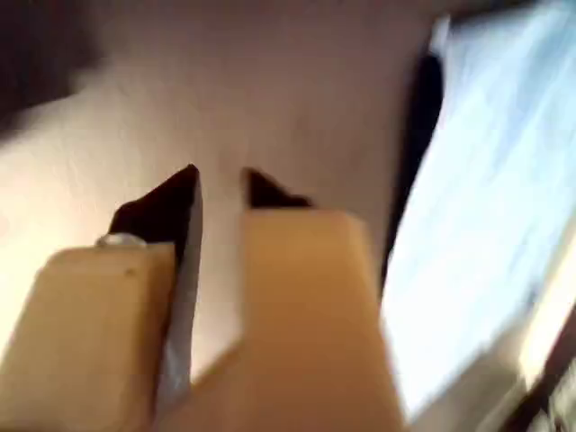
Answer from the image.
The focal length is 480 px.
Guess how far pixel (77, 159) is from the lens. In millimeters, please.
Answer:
About 105 millimeters.
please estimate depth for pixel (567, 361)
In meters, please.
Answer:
That's 0.78 meters.
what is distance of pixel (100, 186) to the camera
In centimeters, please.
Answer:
About 11 centimeters.
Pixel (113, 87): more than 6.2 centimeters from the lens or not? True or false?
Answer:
true
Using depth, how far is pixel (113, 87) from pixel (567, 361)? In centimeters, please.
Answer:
Roughly 90 centimeters.
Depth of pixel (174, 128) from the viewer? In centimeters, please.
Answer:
Roughly 12 centimeters from the viewpoint.
